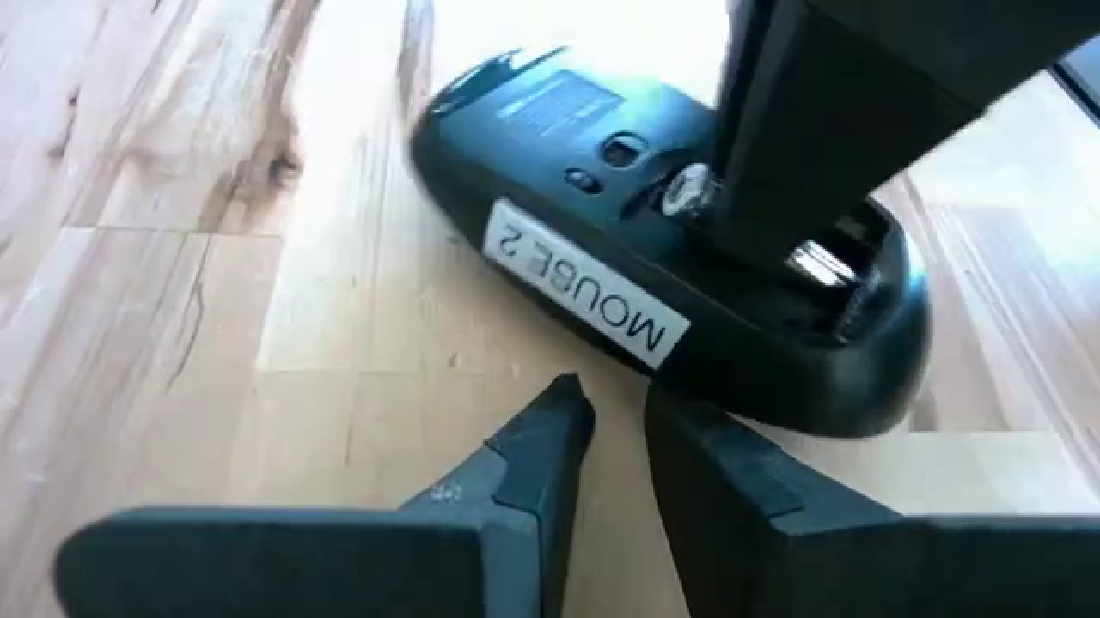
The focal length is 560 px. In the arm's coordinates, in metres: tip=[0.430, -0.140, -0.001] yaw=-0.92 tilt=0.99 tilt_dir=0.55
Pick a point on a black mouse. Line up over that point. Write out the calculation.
Black mouse: pixel (662, 318)
Going straight down, the gripper lands at: (606, 410)
Error right in the image ≈ 0.004 m
Error up in the image ≈ 0.006 m
Image right, in the arm's axes = (cos(yaw), sin(yaw)) = (cos(-0.92), sin(-0.92)) = (0.606, -0.796)
Image up, in the arm's axes = (-sin(yaw), cos(yaw)) = (0.796, 0.606)
Move = error right · image right + error up · image up = 0.004 · (0.606, -0.796) + 0.006 · (0.796, 0.606) = (0.007, 0.000) m
New position = tip + move = (0.430, -0.140) + (0.007, 0.000) = (0.437, -0.140) m
Length of the move = √(0.007² + 0.000²) = 0.007 m
Already lined up (within 0.02 m)? 0.007 < 0.02, so yes
